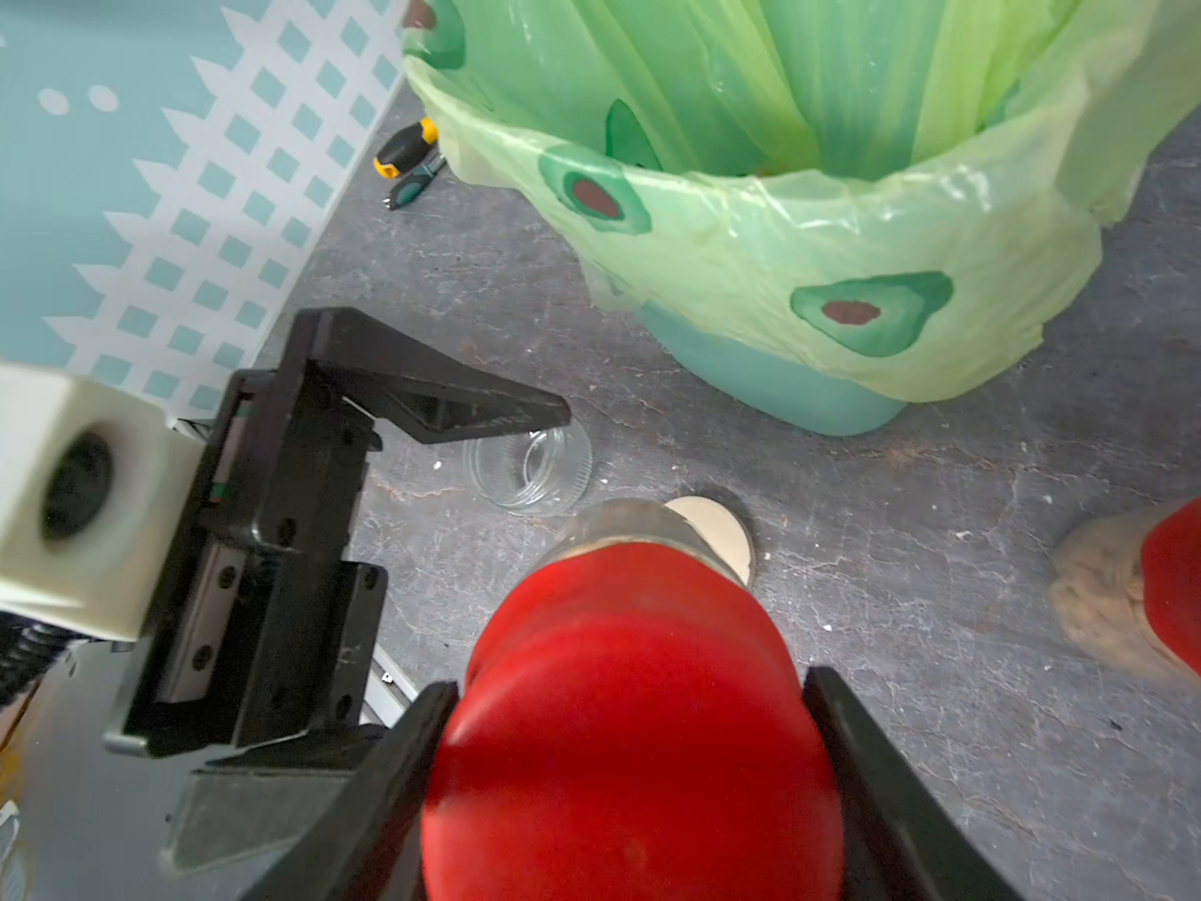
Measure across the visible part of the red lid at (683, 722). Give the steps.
Actual size: about 5.9 cm
Endpoints: (449, 722), (813, 722)
Apparent size = 813 - 449 = 364 px
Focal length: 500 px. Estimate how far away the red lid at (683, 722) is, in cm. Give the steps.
Distance from the camera = focal length * actual size / apparent size = 500 * 5.9 / 364 = 8.1 cm
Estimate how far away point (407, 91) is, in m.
0.636
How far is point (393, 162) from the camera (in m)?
0.573
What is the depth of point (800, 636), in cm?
32.2
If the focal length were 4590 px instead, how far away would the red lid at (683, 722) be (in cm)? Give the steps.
Distance from the camera = focal length * actual size / apparent size = 4590 * 5.9 / 364 = 74.4 cm
